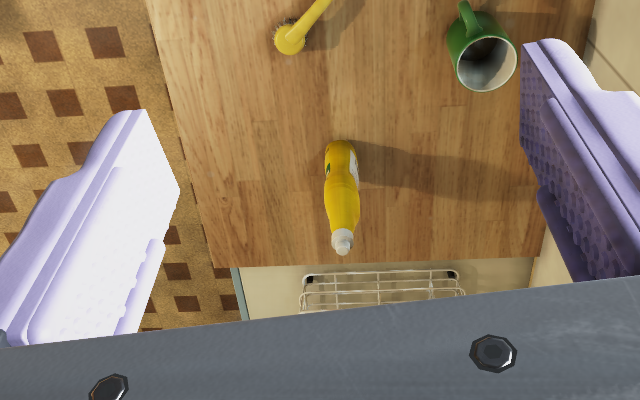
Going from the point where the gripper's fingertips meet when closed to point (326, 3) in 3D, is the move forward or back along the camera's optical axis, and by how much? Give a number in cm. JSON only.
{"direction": "forward", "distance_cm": 60.5}

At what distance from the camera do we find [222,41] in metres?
0.830

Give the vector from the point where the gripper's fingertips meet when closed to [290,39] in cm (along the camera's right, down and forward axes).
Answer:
(-4.4, -20.0, 63.5)

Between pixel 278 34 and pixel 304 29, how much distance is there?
0.123 feet

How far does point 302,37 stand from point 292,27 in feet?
0.063

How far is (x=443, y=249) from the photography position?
1066 mm

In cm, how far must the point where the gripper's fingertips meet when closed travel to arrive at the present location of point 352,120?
76.1

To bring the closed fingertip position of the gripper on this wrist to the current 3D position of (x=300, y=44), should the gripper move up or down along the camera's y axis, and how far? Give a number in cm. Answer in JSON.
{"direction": "up", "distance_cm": 19.5}

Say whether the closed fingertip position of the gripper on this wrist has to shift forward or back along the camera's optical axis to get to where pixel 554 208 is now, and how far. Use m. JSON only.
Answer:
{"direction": "back", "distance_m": 0.029}

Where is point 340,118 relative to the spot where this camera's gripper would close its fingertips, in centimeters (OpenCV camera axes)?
(2.8, -10.8, 75.0)

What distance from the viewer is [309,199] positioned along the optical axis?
39.46 inches

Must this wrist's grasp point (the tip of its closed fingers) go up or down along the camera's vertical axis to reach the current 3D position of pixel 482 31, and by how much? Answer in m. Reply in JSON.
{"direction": "up", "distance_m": 0.193}

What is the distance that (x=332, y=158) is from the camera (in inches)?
34.91

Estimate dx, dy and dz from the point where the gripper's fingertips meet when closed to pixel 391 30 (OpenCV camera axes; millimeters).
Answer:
(97, -220, 661)

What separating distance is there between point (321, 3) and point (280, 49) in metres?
0.085

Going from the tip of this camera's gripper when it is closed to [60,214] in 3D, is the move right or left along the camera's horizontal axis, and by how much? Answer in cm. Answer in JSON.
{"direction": "left", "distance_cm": 5.6}

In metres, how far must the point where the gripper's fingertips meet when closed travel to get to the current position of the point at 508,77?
0.661

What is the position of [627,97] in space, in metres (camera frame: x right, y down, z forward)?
(0.058, -0.019, 0.109)

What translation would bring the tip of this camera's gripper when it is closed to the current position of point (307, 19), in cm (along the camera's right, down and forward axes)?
(-2.0, -22.1, 61.5)

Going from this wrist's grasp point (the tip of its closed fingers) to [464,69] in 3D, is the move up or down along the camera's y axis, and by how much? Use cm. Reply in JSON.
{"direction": "up", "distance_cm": 16.2}
